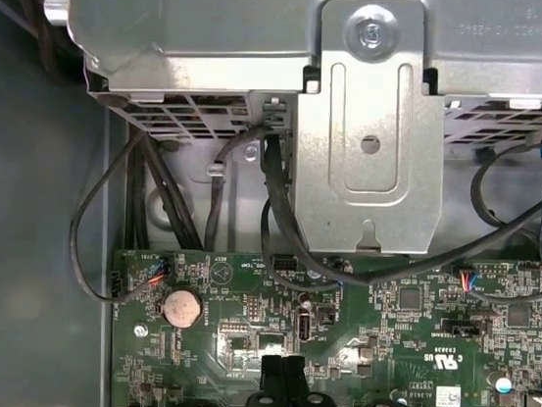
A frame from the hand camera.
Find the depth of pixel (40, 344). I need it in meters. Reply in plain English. The estimated depth of pixel (40, 344) from the camera is 0.147m.
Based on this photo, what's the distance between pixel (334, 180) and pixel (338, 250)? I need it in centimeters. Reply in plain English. The vector from pixel (334, 180) to pixel (338, 250) has a length of 2.3cm.
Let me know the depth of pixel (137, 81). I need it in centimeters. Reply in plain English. In this image, the depth of pixel (137, 81) is roughly 13.2cm.
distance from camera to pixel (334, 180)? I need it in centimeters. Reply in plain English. Along the camera's viewing axis, pixel (334, 180) is 12.9cm out.
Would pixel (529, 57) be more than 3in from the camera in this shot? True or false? True
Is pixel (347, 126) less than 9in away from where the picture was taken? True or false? True
